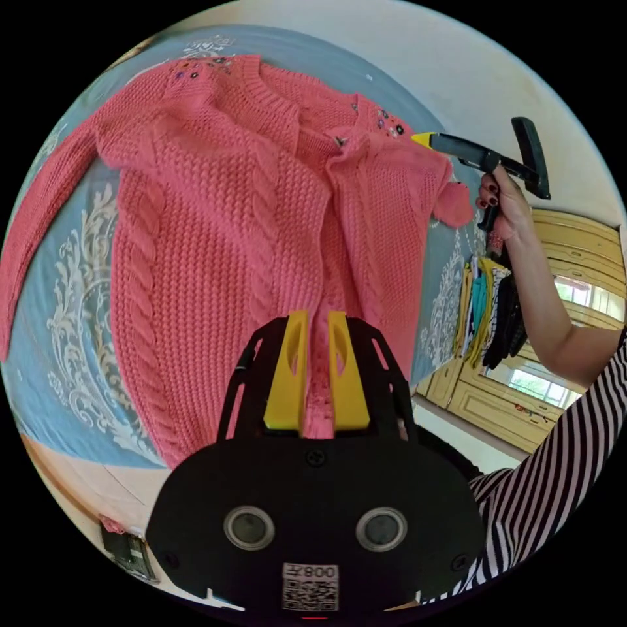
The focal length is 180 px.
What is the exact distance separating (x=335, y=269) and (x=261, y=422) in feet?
0.614

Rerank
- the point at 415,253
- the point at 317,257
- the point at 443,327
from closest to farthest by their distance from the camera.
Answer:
the point at 317,257 < the point at 415,253 < the point at 443,327

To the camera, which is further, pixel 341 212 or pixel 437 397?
pixel 437 397

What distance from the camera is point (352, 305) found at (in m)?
0.248

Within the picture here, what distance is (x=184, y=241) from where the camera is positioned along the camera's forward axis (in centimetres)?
13.1

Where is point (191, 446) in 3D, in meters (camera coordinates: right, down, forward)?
(-0.157, 0.159, 0.163)

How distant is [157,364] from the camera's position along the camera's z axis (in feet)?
0.456

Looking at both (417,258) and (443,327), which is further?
(443,327)

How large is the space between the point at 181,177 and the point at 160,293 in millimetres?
111

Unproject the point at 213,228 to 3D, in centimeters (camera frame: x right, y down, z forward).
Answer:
(-9.2, -8.1, 13.8)

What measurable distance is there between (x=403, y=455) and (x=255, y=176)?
8.73 inches

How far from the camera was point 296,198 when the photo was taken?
161 mm

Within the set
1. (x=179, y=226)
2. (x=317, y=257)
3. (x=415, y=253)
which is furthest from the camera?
(x=415, y=253)

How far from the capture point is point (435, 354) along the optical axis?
1.527 feet

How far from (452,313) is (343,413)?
23.33 inches

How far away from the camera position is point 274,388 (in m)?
0.074

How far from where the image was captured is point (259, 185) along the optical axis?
143mm

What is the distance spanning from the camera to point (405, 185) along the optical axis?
23.7 cm

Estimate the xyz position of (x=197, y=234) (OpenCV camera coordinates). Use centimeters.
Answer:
(-10.7, -7.6, 13.5)

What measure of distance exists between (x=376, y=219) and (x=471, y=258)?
54.0 cm

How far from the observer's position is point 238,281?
159mm

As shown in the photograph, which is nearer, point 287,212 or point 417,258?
point 287,212

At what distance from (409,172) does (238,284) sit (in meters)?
0.329
